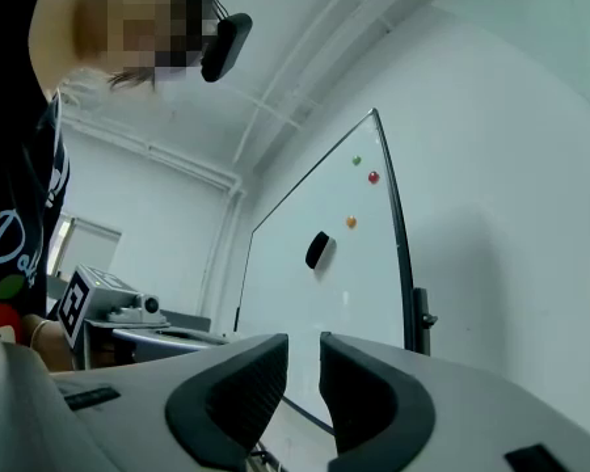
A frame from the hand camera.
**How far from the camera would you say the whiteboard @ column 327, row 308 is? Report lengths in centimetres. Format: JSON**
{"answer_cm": 50}

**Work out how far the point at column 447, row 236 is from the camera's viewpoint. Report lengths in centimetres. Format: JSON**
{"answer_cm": 59}

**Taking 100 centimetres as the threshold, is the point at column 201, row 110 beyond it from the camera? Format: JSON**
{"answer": true}

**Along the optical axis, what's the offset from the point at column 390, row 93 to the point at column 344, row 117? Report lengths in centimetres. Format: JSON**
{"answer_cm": 41}

